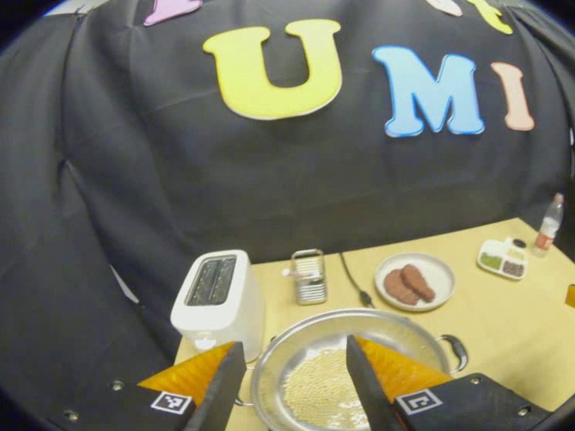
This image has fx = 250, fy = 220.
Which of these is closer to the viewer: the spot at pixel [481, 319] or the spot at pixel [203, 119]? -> The spot at pixel [481, 319] is closest.
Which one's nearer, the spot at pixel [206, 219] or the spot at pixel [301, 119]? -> That's the spot at pixel [301, 119].
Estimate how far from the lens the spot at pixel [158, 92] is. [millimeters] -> 496 mm from the camera.
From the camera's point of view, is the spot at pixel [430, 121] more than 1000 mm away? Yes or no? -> No
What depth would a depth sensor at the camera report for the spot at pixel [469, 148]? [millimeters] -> Looks like 593 mm.
